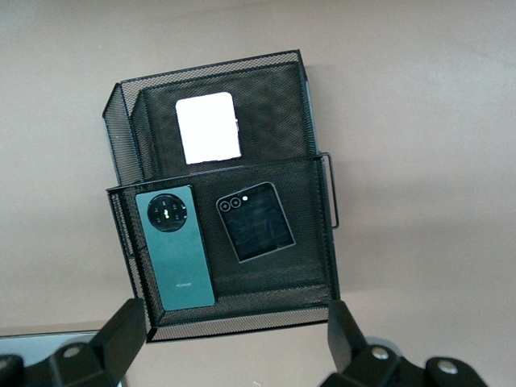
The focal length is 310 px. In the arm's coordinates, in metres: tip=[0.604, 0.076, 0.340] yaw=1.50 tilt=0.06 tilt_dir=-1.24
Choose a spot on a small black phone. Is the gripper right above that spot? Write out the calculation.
Small black phone: at (255, 221)
Where the gripper would land: (259, 221)
Gap right in the picture ≈ -0.005 m
Gap up in the picture ≈ 0.001 m
Picture right, in the arm's axes = (cos(yaw), sin(yaw)) = (cos(1.50), sin(1.50)) = (0.071, 0.997)
Picture up, in the arm's axes = (-sin(yaw), cos(yaw)) = (-0.997, 0.071)
Move = gap right × picture right + gap up × picture up = -0.005 × (0.071, 0.997) + 0.001 × (-0.997, 0.071) = (-0.001, -0.005) m
Target = tip + move = (0.604, 0.076) + (-0.001, -0.005) = (0.603, 0.071) m
Distance to move = √((-0.001)² + (-0.005)²) = 0.005 m
Lined up (within 0.02 m)? 0.005 < 0.02, so yes
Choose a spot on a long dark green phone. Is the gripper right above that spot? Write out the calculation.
Long dark green phone: at (175, 247)
Where the gripper would land: (259, 221)
Gap right in the picture ≈ -0.102 m
Gap up in the picture ≈ -0.031 m
Picture right, in the arm's axes = (cos(yaw), sin(yaw)) = (cos(1.50), sin(1.50)) = (0.071, 0.997)
Picture up, in the arm's axes = (-sin(yaw), cos(yaw)) = (-0.997, 0.071)
Move = gap right × picture right + gap up × picture up = -0.102 × (0.071, 0.997) + (-0.031) × (-0.997, 0.071) = (0.024, -0.104) m
Target = tip + move = (0.604, 0.076) + (0.024, -0.104) = (0.628, -0.028) m
Distance to move = √(0.024² + (-0.104)²) = 0.107 m
Lined up (within 0.02 m)? 0.107 ≥ 0.02, so no
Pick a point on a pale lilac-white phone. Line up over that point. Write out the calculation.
Pale lilac-white phone: at (210, 126)
Where the gripper would land: (259, 221)
Gap right in the picture ≈ -0.065 m
Gap up in the picture ≈ 0.115 m
Picture right, in the arm's axes = (cos(yaw), sin(yaw)) = (cos(1.50), sin(1.50)) = (0.071, 0.997)
Picture up, in the arm's axes = (-sin(yaw), cos(yaw)) = (-0.997, 0.071)
Move = gap right × picture right + gap up × picture up = -0.065 × (0.071, 0.997) + 0.115 × (-0.997, 0.071) = (-0.119, -0.057) m
Target = tip + move = (0.604, 0.076) + (-0.119, -0.057) = (0.485, 0.019) m
Distance to move = √((-0.119)² + (-0.057)²) = 0.132 m
Already lined up (within 0.02 m)? 0.132 ≥ 0.02, so no
